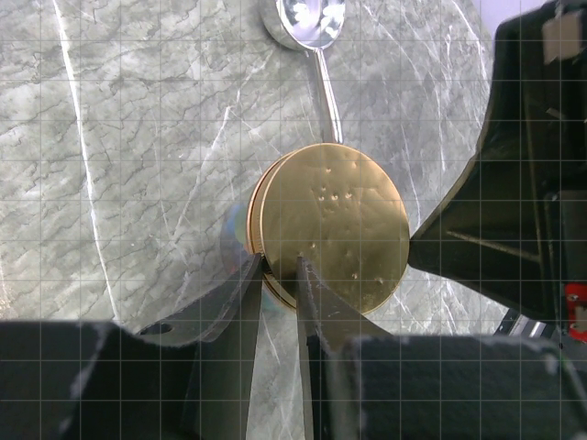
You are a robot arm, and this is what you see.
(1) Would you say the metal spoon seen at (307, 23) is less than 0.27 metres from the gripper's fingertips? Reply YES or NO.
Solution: YES.
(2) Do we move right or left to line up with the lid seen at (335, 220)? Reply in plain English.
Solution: For the lid seen at (335, 220), it's right.
